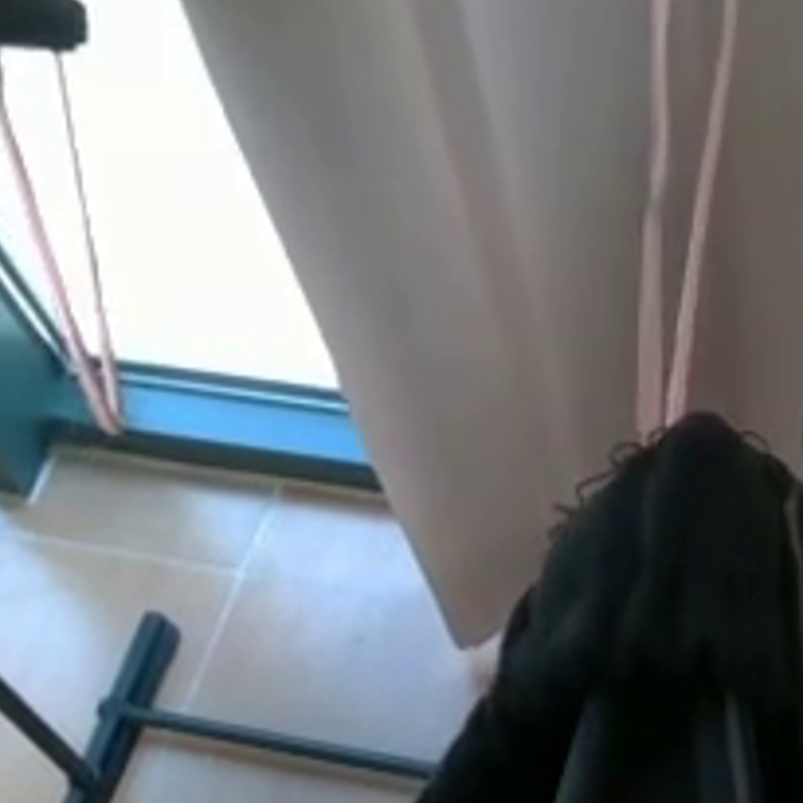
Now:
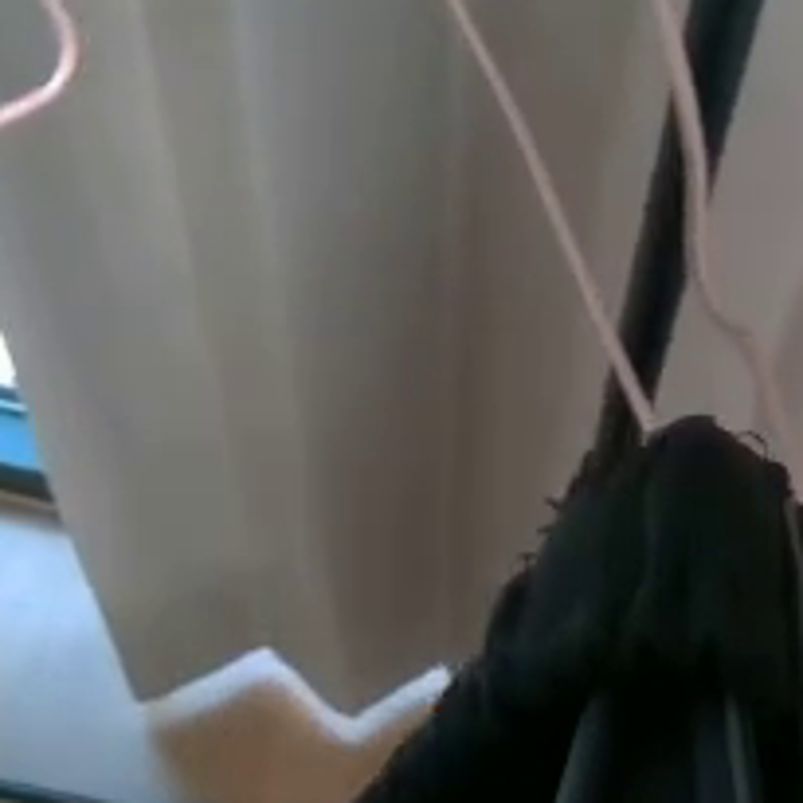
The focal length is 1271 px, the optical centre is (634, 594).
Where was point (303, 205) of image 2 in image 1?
[554, 171]
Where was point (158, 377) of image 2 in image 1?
[441, 357]
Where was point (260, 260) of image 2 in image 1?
[519, 230]
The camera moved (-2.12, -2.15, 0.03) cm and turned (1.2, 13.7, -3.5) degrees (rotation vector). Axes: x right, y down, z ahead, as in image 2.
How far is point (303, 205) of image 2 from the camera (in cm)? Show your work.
Match in image 1: (554, 171)
Lens distortion: small
With the camera's turn undone = (554, 171) rotated by (-1.2, -13.7, 3.5) degrees = (267, 169)
Shift in x = 267 − 303 = -36 px
Pixels from centre = 267 − 634 = -367 px
Depth = (focal length × move right − pixels from centre × move ahead) / shift = (1271 × (-2.12) − (-367) × 0.03) / (-36) = (-2694.52 − (-11.01)) / (-36) = -2683.51 / (-36) = 74.5 cm
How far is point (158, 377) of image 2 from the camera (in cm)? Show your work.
Match in image 1: (441, 357)
Lens distortion: small
With the camera's turn undone = (441, 357) rotated by (-1.2, -13.7, 3.5) degrees = (129, 348)
Shift in x = 129 − 158 = -29 px
Pixels from centre = 129 − 634 = -505 px
Depth = (focal length × move right − pixels from centre × move ahead) / shift = (1271 × (-2.12) − (-505) × 0.03) / (-29) = (-2694.52 − (-15.15)) / (-29) = -2679.37 / (-29) = 92.4 cm
